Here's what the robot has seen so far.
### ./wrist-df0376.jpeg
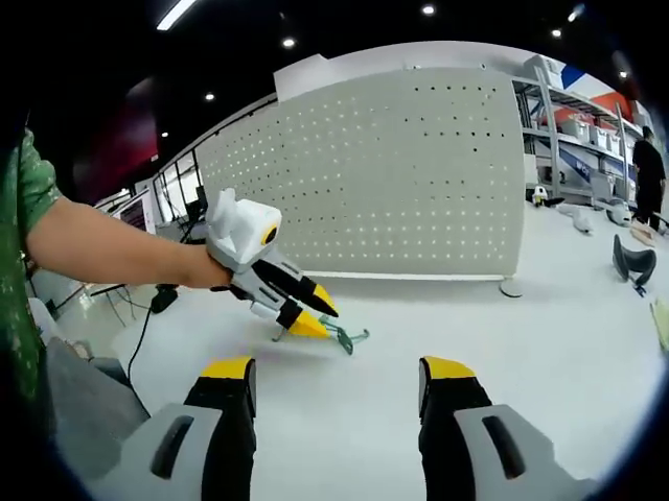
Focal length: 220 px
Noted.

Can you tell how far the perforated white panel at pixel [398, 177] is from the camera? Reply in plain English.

The distance between the lens and the perforated white panel at pixel [398, 177] is 13.0 in.

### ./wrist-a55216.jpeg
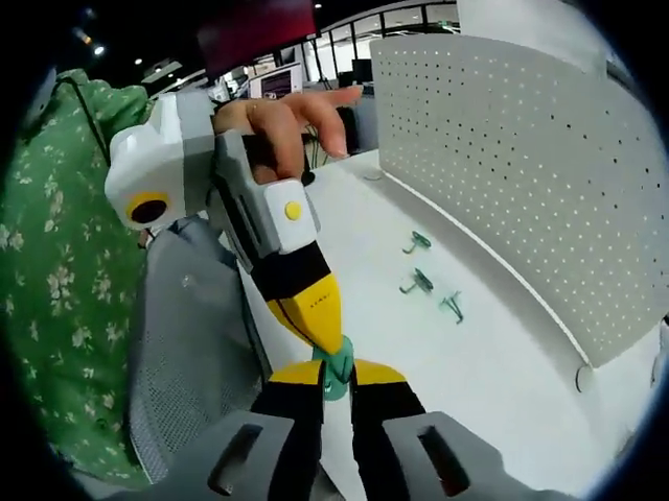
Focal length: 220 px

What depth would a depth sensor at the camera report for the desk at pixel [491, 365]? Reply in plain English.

The camera is separated from the desk at pixel [491, 365] by 8.9 in.

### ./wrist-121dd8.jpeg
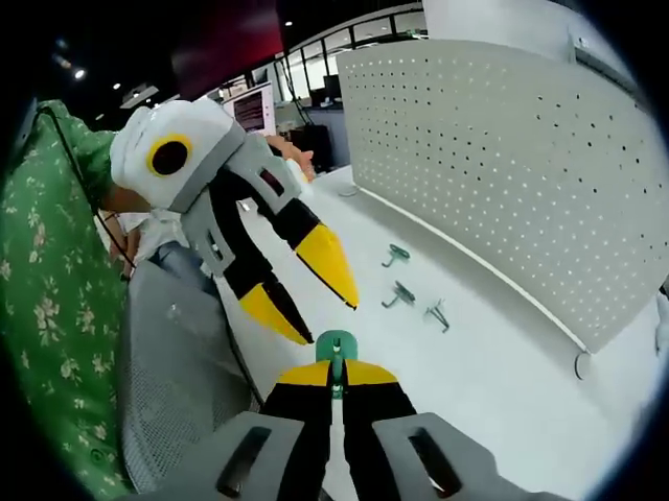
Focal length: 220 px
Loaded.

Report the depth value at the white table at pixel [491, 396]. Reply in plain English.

The depth of the white table at pixel [491, 396] is 7.7 in.

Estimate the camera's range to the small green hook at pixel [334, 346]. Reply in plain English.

Looking through the camera, the small green hook at pixel [334, 346] is about 5.0 in away.

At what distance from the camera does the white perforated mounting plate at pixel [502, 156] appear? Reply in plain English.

Along the camera's viewing axis, the white perforated mounting plate at pixel [502, 156] is 8.7 in out.

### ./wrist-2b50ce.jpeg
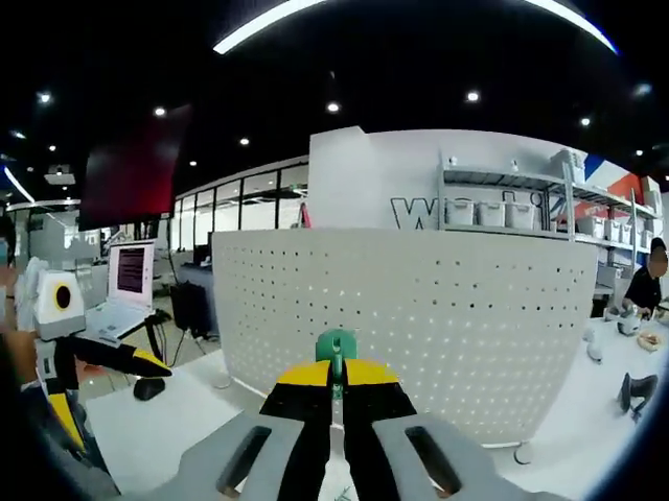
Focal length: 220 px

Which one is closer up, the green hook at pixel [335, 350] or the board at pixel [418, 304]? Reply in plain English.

Between the green hook at pixel [335, 350] and the board at pixel [418, 304], the one closer to the camera is the green hook.

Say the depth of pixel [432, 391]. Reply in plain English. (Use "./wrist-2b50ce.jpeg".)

Relative to the camera, pixel [432, 391] sits at a depth of 10.3 in.

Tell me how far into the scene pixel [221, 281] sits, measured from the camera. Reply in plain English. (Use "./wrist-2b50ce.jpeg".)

By my estimate, pixel [221, 281] is 17.0 in from the camera.

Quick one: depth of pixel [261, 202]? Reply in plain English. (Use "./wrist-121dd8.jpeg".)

From where the picture was taken, pixel [261, 202] is about 5.1 in away.

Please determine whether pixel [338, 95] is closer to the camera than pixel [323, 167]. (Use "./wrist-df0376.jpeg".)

yep

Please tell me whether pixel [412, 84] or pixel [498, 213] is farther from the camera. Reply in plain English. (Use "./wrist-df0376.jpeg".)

Comparing pixel [412, 84] with pixel [498, 213], the object at greater depth is pixel [498, 213].

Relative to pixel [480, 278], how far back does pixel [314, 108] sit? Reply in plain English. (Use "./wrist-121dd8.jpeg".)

Pixel [314, 108] is farther from the camera than pixel [480, 278] by 76.8 in.

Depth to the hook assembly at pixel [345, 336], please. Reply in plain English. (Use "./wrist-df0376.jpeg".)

From the lens, the hook assembly at pixel [345, 336] is about 11.3 in away.

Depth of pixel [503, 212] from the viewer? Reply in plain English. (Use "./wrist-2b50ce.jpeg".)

The range from the camera to pixel [503, 212] is 63.4 in.

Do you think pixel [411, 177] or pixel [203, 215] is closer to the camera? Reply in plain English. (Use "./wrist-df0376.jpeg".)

From the camera's viewpoint, the closer of pixel [411, 177] and pixel [203, 215] is pixel [411, 177].

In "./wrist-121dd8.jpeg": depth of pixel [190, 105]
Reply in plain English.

From the lens, pixel [190, 105] is about 3.1 in away.

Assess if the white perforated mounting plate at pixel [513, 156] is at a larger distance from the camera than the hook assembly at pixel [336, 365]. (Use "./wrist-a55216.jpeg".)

yep

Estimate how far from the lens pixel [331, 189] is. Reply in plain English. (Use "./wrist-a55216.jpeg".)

The z-distance from the camera to pixel [331, 189] is 21.7 in.

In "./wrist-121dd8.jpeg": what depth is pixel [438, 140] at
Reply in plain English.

The camera sees pixel [438, 140] at a depth of 11.9 in.

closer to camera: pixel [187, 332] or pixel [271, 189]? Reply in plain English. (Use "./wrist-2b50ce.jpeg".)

Weighing pixel [187, 332] against pixel [271, 189] for camera distance, the nearer is pixel [187, 332].

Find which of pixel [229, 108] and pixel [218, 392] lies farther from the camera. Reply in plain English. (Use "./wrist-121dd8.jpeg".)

Of pixel [229, 108] and pixel [218, 392], the more distant from the viewpoint is pixel [229, 108].

